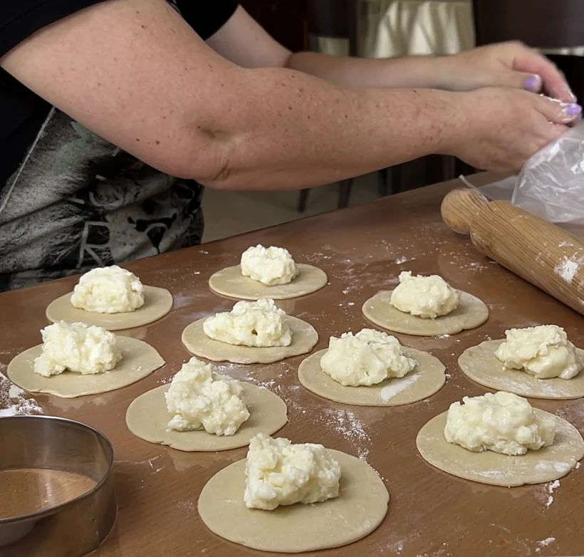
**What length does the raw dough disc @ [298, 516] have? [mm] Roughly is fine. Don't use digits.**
One hundred eleven millimetres

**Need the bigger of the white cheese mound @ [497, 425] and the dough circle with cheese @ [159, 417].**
The dough circle with cheese

